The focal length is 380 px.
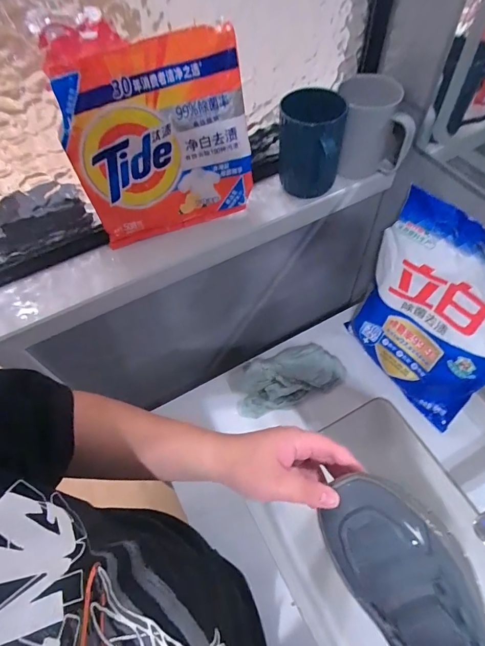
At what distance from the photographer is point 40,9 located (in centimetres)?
27.9

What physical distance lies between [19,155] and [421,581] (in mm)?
516

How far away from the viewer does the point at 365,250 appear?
0.68 meters

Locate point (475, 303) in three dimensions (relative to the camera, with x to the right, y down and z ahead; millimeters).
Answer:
(312, -26, 504)

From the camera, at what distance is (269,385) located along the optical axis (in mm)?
648

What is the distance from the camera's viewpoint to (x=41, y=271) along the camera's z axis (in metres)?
0.47

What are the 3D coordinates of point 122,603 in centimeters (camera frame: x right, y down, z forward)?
(-8.8, 20.5, 27.4)

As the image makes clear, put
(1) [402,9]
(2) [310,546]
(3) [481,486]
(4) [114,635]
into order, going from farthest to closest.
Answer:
(2) [310,546] → (3) [481,486] → (1) [402,9] → (4) [114,635]

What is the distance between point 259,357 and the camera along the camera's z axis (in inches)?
27.63

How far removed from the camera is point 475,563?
584 mm

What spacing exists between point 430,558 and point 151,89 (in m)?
0.49

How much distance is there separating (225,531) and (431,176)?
608 millimetres

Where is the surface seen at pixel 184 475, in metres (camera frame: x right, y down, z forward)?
(-0.058, 0.155, 0.381)

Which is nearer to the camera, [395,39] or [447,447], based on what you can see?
[395,39]

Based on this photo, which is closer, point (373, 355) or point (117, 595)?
point (117, 595)

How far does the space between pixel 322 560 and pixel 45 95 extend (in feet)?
2.46

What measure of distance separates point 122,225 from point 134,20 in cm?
20.7

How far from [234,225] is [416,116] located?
0.856ft

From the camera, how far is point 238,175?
0.47 m

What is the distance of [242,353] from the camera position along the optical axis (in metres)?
0.80

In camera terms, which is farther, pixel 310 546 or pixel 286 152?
pixel 310 546

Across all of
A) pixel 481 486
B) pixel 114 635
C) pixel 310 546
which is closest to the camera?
pixel 114 635

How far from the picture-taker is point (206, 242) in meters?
0.48
